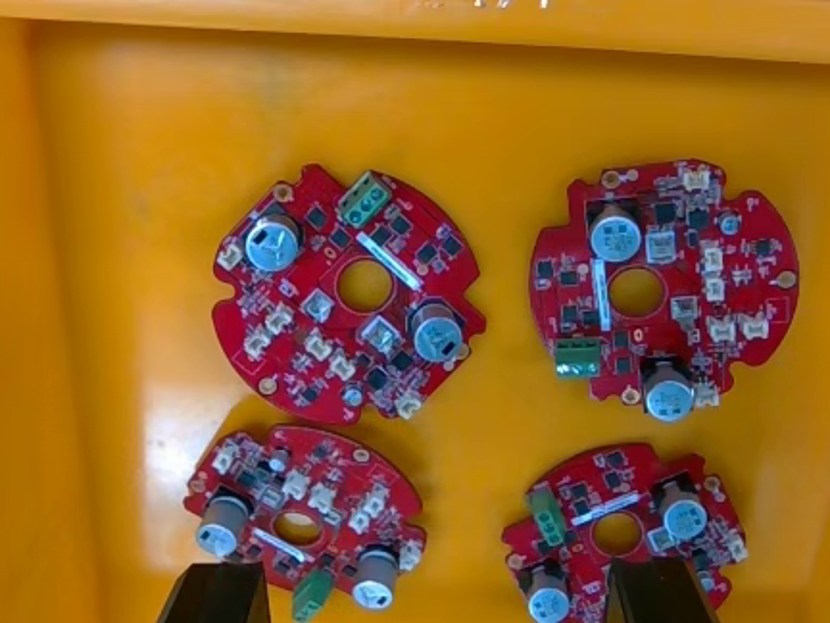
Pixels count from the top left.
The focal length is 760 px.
From this photo, how wide is the round red circuit board at (x=719, y=281)? Use cm. Just the number.
=> 9
Where along the depth axis is the round red circuit board at (x=719, y=281), counting from the camera? Use cm. Just the number.
=> 25
